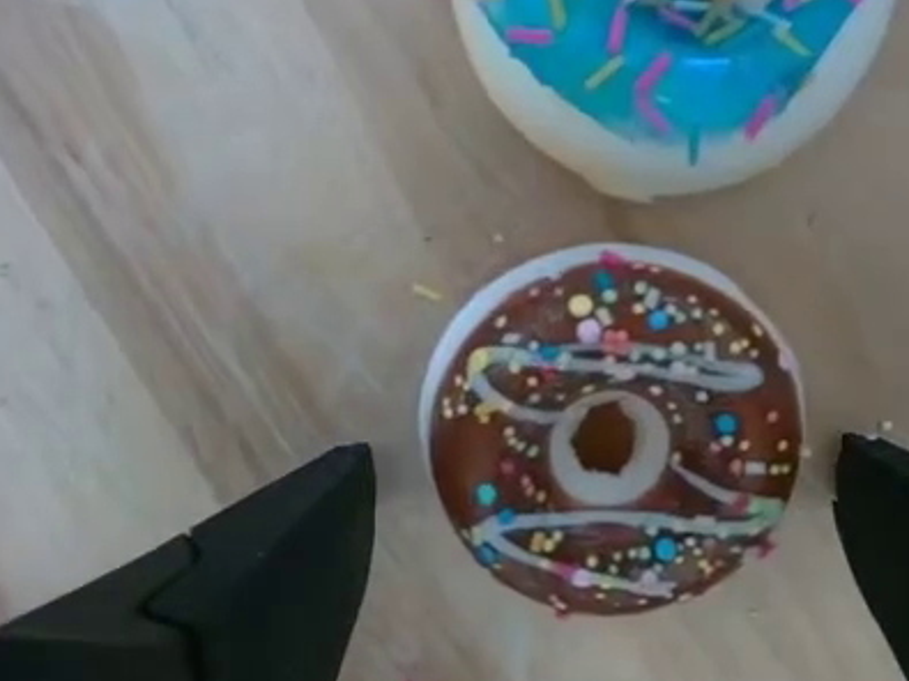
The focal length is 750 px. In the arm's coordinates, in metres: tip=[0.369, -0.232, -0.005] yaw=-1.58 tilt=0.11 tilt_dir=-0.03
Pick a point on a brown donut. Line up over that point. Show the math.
Brown donut: pixel (608, 429)
Spot straight below the gripper: (599, 456)
Error right in the image ≈ 0.000 m
Error up in the image ≈ 0.010 m
Image right, in the arm's axes = (cos(yaw), sin(yaw)) = (cos(-1.58), sin(-1.58)) = (-0.009, -1.000)
Image up, in the arm's axes = (-sin(yaw), cos(yaw)) = (1.000, -0.009)
Move = error right × image right + error up × image up = 0.000 × (-0.009, -1.000) + 0.010 × (1.000, -0.009) = (0.010, 0.000) m
Target = tip + move = (0.369, -0.232) + (0.010, 0.000) = (0.379, -0.232) m
Distance to move = √(0.010² + 0.000²) = 0.010 m
Already lined up (within 0.02 m)? 0.010 < 0.02, so yes
